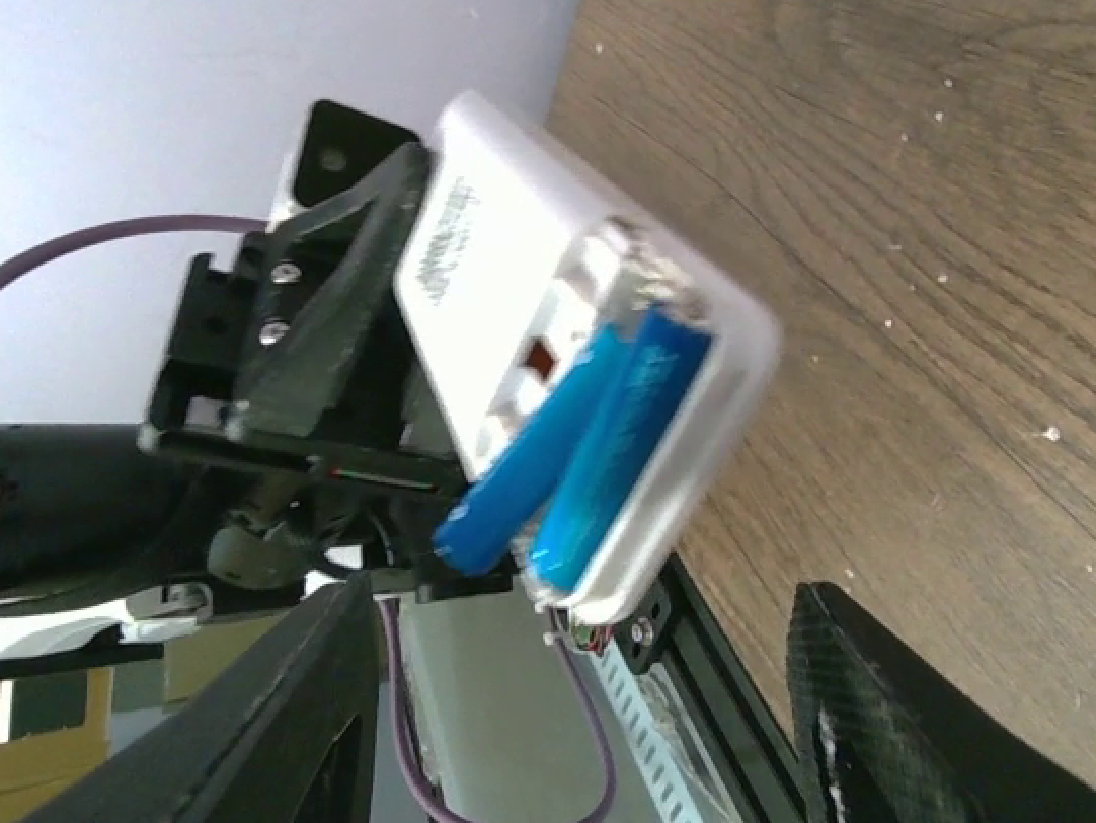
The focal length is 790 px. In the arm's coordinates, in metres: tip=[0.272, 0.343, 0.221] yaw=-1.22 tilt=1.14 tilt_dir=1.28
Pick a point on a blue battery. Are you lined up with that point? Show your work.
Blue battery: pixel (639, 408)
Going straight down, the gripper lands: right of the image
Error right in the image ≈ -0.001 m
Error up in the image ≈ 0.027 m
Image right, in the arm's axes = (cos(yaw), sin(yaw)) = (cos(-1.22), sin(-1.22)) = (0.344, -0.939)
Image up, in the arm's axes = (-sin(yaw), cos(yaw)) = (0.939, 0.344)
Move = error right × image right + error up × image up = -0.001 × (0.344, -0.939) + 0.027 × (0.939, 0.344) = (0.025, 0.010) m
Target = tip + move = (0.272, 0.343) + (0.025, 0.010) = (0.297, 0.353) m
Length of the move = √(0.025² + 0.010²) = 0.027 m
Lined up (within 0.02 m)? 0.027 ≥ 0.02, so no
